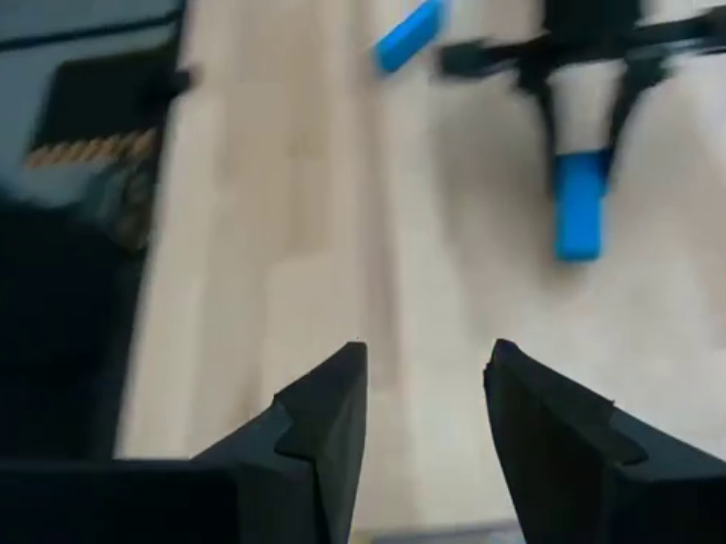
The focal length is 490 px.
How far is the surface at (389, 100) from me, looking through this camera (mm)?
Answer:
407 mm.
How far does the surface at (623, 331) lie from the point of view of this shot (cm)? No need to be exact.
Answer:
Somewhere near 29 cm.
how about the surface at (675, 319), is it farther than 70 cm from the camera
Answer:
Nope.
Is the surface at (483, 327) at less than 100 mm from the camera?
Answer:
Nope.
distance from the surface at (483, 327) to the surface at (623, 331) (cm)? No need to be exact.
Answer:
Around 9 cm.
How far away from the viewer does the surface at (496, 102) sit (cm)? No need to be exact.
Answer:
Roughly 39 cm.
